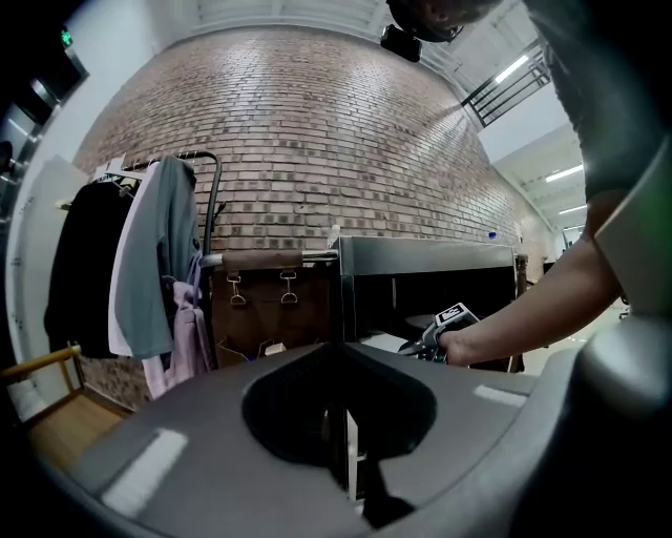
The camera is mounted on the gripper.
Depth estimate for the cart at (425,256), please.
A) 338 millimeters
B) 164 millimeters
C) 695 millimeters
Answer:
A)
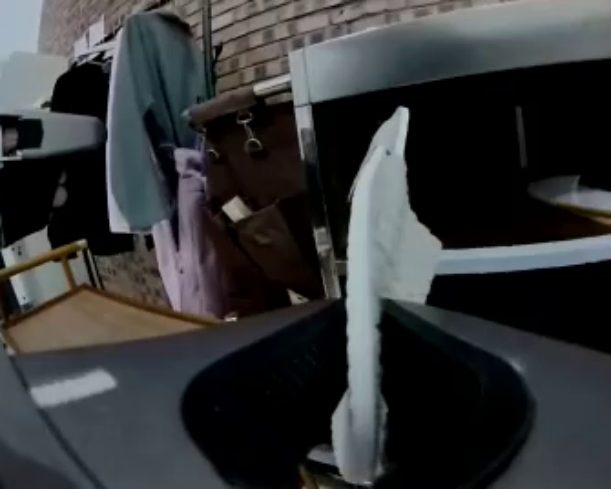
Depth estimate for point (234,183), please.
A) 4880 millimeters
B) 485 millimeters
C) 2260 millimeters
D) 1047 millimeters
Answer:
B)
